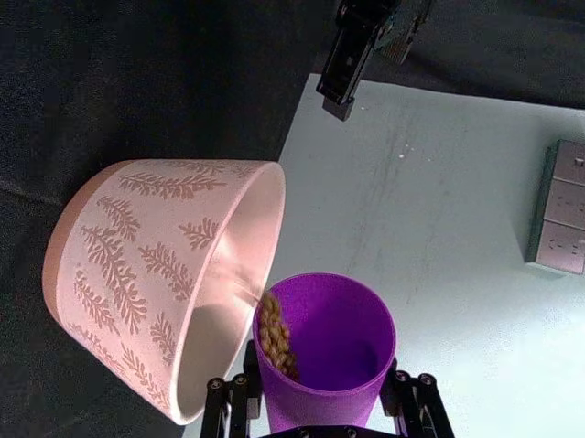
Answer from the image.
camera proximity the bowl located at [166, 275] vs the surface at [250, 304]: The bowl located at [166, 275].
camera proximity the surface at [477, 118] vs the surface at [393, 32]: The surface at [393, 32].
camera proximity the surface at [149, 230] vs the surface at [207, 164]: The surface at [149, 230].
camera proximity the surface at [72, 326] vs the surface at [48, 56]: The surface at [48, 56].
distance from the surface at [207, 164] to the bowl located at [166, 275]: 59 mm.
